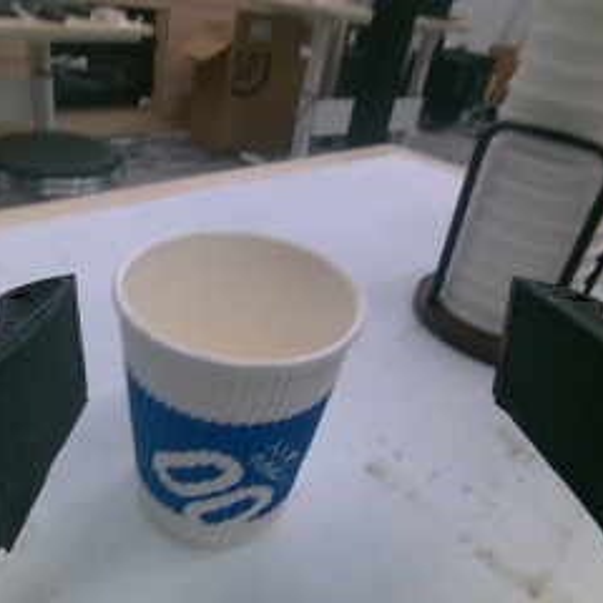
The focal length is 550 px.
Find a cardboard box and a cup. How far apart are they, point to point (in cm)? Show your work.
Cardboard box: at (249, 66), depth: about 253.1 cm
Cup: at (239, 307), depth: about 19.9 cm
Gap in the image plane: about 109.4 cm
Depth gap = 253.1 - 19.9 = 233.2 cm
Distance = sqrt(gap in the image plane^2 + depth gap^2) = sqrt(109.4^2 + 233.2^2) = 257.6 cm
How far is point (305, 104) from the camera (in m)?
2.30
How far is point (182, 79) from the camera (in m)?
2.85
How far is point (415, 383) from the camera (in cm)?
29.0
